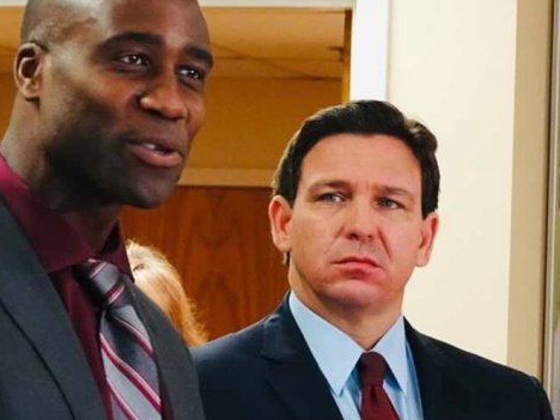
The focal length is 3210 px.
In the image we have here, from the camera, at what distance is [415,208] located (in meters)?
4.38

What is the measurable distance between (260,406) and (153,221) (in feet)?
32.8

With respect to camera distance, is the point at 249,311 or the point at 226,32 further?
the point at 249,311

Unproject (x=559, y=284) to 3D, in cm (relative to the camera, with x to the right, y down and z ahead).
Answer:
(61, 16, 699)

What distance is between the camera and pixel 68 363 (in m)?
2.47

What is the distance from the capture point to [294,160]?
15.0ft

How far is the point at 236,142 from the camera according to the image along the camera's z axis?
14085 mm

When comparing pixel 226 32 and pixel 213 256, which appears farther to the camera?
pixel 213 256

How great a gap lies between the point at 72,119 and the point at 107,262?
8.8 inches

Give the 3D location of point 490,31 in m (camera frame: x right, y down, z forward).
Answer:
(0.43, -0.37, 6.66)

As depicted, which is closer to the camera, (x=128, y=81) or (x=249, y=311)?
(x=128, y=81)

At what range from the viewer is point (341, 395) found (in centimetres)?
431

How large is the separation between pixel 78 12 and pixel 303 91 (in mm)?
11340

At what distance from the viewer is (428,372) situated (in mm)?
4349

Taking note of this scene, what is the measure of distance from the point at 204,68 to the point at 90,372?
0.26 meters

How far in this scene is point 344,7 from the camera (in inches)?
267

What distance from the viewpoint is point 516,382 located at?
452cm

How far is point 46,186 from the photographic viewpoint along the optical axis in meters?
2.59

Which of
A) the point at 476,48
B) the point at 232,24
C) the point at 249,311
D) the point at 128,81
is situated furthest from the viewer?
the point at 249,311

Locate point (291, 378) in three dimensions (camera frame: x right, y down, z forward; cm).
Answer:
(2, 23, 430)

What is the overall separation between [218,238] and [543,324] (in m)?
7.28

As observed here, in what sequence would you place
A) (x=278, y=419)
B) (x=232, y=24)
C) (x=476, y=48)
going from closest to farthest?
(x=278, y=419) < (x=476, y=48) < (x=232, y=24)

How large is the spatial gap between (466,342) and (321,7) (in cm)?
78
